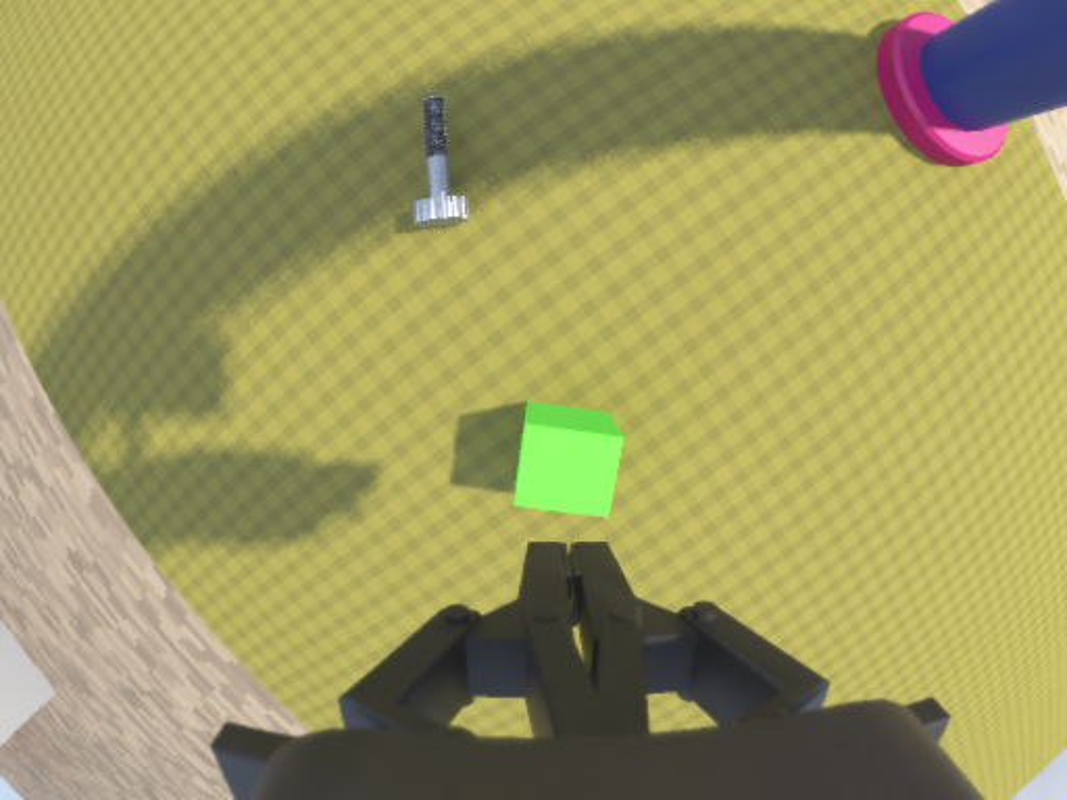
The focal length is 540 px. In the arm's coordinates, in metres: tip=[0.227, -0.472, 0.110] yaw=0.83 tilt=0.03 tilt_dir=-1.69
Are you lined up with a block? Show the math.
Block: pixel (567, 459)
Where the gripper would land: (558, 463)
Offset right in the image ≈ 0.004 m
Offset up in the image ≈ 0.002 m
Image right, in the arm's axes = (cos(yaw), sin(yaw)) = (cos(0.83), sin(0.83)) = (0.675, 0.738)
Image up, in the arm's axes = (-sin(yaw), cos(yaw)) = (-0.738, 0.675)
Move = offset right × image right + offset up × image up = 0.004 × (0.675, 0.738) + 0.002 × (-0.738, 0.675) = (0.001, 0.004) m
Goal = tip + move = (0.227, -0.472) + (0.001, 0.004) = (0.228, -0.468) m
Distance to move = √(0.001² + 0.004²) = 0.004 m
Lined up (within 0.02 m)? 0.004 < 0.02, so yes
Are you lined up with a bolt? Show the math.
Bolt: pixel (438, 173)
Where the gripper would land: (558, 463)
Offset right in the image ≈ -0.051 m
Offset up in the image ≈ 0.116 m
Image right, in the arm's axes = (cos(yaw), sin(yaw)) = (cos(0.83), sin(0.83)) = (0.675, 0.738)
Image up, in the arm's axes = (-sin(yaw), cos(yaw)) = (-0.738, 0.675)
Move = offset right × image right + offset up × image up = -0.051 × (0.675, 0.738) + 0.116 × (-0.738, 0.675) = (-0.120, 0.041) m
Goal = tip + move = (0.227, -0.472) + (-0.120, 0.041) = (0.107, -0.431) m
Distance to move = √((-0.120)² + 0.041²) = 0.127 m
Lined up (within 0.02 m)? 0.127 ≥ 0.02, so no
